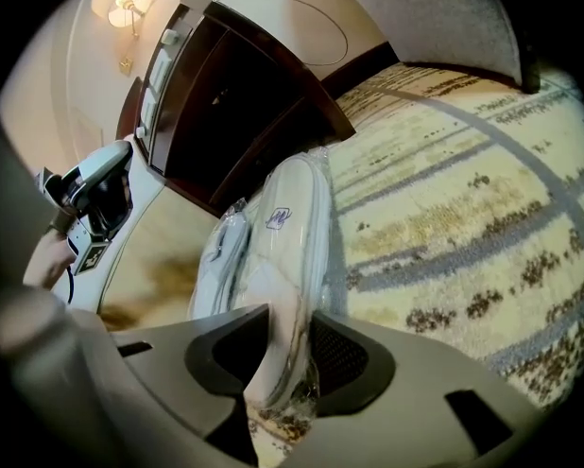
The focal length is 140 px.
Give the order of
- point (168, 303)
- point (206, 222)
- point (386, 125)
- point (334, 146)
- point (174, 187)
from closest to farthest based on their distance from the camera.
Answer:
point (386, 125) → point (334, 146) → point (168, 303) → point (174, 187) → point (206, 222)

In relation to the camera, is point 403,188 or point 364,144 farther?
point 364,144

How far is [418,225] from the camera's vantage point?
98mm

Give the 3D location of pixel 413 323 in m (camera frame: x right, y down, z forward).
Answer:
(0.082, 0.061, 0.070)

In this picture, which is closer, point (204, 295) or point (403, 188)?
point (403, 188)

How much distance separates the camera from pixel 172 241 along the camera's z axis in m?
0.382

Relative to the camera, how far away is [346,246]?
143 millimetres

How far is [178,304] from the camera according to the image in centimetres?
33.4

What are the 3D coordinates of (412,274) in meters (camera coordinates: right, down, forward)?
(0.090, 0.030, 0.086)

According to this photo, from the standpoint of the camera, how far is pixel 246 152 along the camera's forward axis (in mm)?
310

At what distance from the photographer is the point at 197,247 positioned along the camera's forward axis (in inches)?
17.47

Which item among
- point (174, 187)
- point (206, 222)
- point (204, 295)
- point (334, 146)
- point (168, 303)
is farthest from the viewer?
point (206, 222)

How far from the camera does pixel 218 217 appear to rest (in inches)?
20.92

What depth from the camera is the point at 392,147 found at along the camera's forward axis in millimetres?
155

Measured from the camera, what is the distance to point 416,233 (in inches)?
3.82

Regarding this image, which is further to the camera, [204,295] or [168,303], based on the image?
[168,303]

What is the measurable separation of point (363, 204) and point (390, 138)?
4.98 inches

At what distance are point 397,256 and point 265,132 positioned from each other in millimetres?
326

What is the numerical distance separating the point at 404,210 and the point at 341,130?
0.226 meters

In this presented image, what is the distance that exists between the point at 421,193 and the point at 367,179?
0.073 m

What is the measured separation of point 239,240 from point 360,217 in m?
0.237

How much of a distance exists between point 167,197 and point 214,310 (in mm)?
449

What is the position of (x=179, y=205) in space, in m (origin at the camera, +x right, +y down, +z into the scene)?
(-0.406, -0.103, 0.432)
